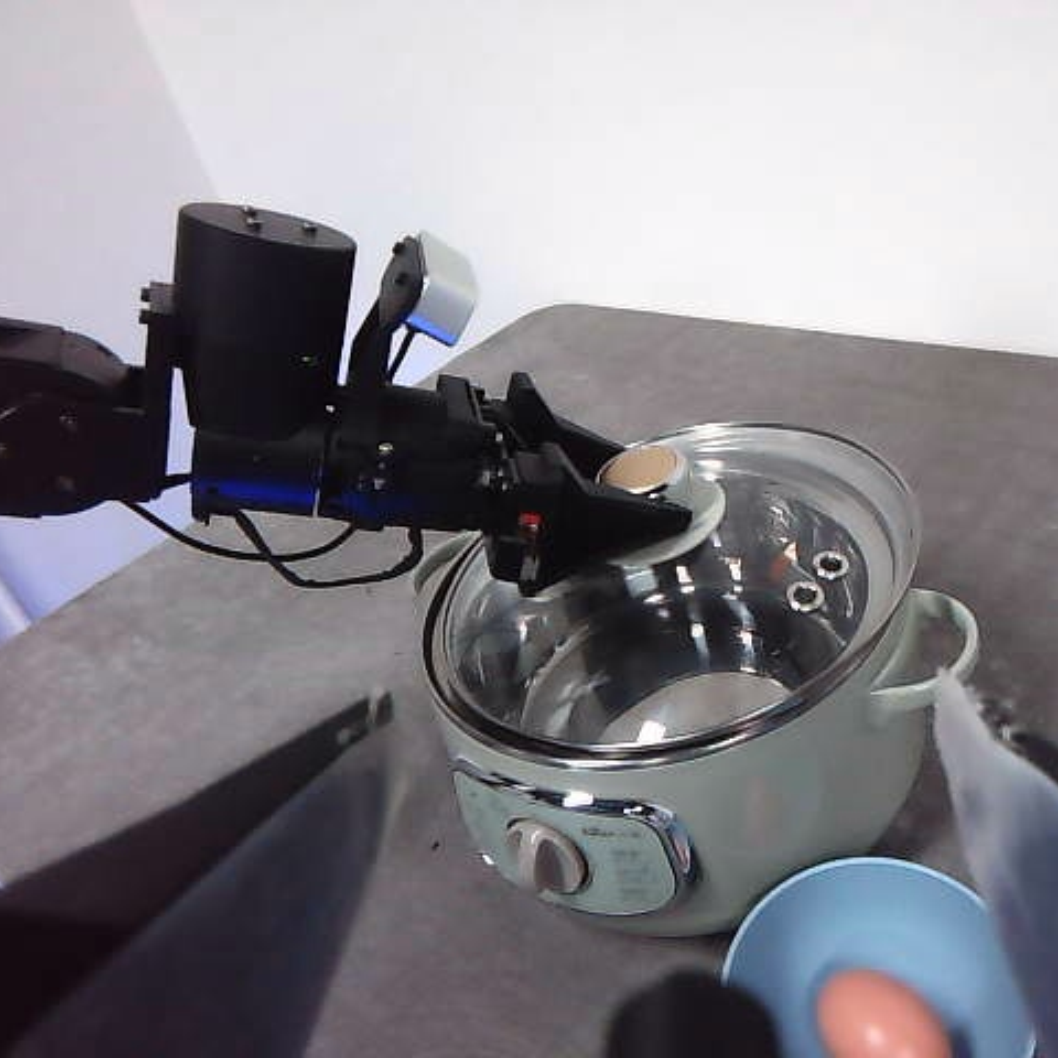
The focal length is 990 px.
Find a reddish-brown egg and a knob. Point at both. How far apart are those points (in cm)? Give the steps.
Reddish-brown egg: at (873, 1019), depth ≈ 39.0 cm
Knob: at (644, 468), depth ≈ 45.1 cm
Gap across the image ≈ 23.8 cm
Depth gap = 45.1 - 39.0 = 6.1 cm
Straight-line distance = sqrt(gap across the image^2 + depth gap^2) = sqrt(23.8^2 + 6.1^2) = 24.6 cm
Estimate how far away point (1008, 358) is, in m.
0.855
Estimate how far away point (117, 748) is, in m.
0.661
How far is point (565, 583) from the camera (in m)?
0.555
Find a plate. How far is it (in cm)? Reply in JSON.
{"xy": [779, 948], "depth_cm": 41.9}
